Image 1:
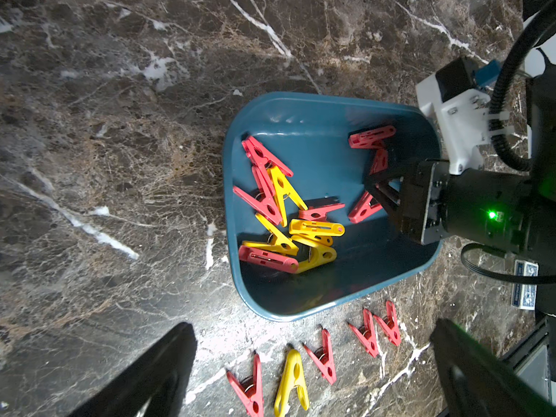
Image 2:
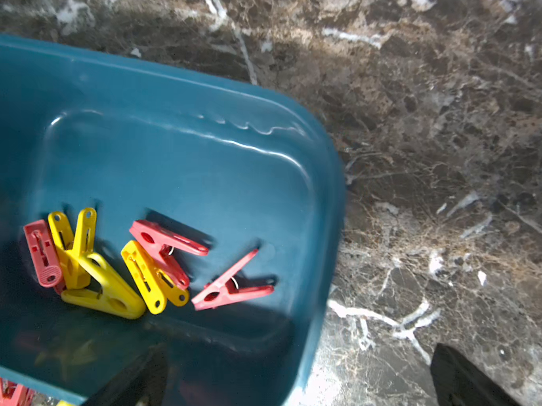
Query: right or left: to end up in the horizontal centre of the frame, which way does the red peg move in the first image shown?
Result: Left.
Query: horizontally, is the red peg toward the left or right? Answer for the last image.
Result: Left.
